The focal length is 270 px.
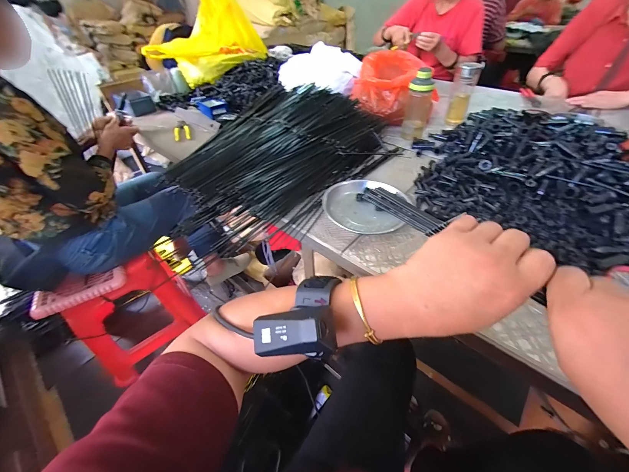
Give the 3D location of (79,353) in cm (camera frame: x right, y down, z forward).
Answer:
(-108.7, 54.2, 123.6)

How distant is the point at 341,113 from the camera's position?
0.770 meters

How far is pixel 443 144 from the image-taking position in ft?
2.690

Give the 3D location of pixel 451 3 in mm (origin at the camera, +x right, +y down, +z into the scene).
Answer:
(777, -1313, 1510)

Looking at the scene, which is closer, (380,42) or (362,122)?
(362,122)

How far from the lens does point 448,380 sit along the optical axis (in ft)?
3.367

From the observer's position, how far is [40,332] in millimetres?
1257

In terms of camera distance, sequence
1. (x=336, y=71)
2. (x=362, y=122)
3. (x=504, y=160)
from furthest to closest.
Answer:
(x=336, y=71)
(x=362, y=122)
(x=504, y=160)

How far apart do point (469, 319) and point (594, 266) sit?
42.7 cm

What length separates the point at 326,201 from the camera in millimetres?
593

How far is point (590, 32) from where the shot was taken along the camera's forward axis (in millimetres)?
1181

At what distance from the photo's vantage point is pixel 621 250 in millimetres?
450

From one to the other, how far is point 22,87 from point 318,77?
2.197m

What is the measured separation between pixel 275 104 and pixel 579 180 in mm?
805

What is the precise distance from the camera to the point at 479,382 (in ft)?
3.221

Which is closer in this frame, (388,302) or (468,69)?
(388,302)

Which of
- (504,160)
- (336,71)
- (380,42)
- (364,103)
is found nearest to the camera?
(504,160)

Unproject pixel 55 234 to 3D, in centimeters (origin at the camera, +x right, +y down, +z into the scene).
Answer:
(-74.0, -0.5, 76.3)

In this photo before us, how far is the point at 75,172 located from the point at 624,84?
2.132 metres

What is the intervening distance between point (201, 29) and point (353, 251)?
1.244 m

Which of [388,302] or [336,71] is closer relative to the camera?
[388,302]

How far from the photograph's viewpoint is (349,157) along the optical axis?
29.47 inches

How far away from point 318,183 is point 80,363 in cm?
145.9
